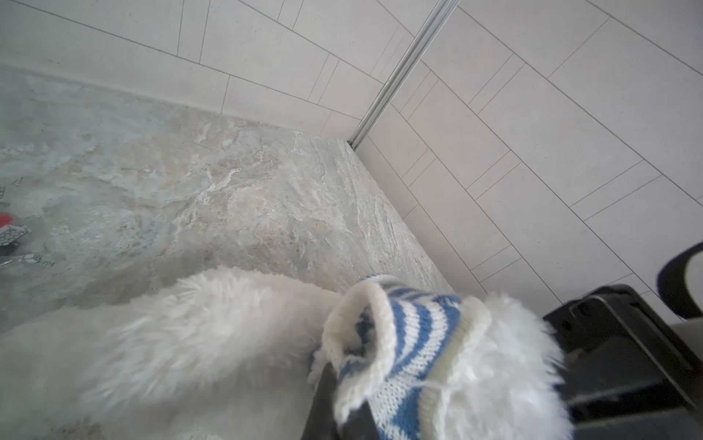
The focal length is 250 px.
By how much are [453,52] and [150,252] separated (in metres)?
0.804

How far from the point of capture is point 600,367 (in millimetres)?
117

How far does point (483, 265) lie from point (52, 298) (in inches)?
31.70

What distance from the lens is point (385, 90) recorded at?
30.66 inches

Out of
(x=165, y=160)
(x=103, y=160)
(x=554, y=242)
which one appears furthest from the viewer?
(x=554, y=242)

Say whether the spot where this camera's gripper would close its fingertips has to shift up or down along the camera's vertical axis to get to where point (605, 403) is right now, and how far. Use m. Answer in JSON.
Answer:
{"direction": "down", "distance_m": 0.020}

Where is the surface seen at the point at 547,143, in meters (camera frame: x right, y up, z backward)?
(0.475, 0.192, -0.560)

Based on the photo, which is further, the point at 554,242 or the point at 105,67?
the point at 554,242

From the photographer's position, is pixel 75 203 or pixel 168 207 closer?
pixel 75 203

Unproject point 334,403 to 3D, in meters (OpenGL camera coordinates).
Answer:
(-0.001, -0.046, -0.071)

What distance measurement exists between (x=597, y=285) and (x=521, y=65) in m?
0.492

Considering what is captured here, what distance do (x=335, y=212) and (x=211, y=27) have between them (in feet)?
1.302

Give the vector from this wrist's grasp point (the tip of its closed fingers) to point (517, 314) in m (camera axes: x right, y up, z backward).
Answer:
(0.087, 0.015, -0.024)

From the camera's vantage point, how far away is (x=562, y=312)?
15.5 centimetres

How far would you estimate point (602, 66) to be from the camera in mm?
492

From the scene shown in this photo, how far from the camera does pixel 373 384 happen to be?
0.251 ft

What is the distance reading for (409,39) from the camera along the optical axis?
687mm

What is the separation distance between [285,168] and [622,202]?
704 millimetres

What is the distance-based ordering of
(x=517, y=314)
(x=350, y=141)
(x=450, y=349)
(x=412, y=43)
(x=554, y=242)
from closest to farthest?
(x=450, y=349) < (x=517, y=314) < (x=554, y=242) < (x=412, y=43) < (x=350, y=141)

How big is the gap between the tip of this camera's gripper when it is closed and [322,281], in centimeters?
33.8

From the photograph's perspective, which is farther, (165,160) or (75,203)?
(165,160)

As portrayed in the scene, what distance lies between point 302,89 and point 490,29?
1.584ft

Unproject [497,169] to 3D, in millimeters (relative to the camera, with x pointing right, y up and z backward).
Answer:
(407, 153, -629)

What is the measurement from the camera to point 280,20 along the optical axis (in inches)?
19.41

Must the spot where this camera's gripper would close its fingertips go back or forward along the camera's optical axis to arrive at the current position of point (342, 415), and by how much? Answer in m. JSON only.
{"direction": "back", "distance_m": 0.028}

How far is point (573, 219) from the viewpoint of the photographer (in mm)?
546

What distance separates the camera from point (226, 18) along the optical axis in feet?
1.467
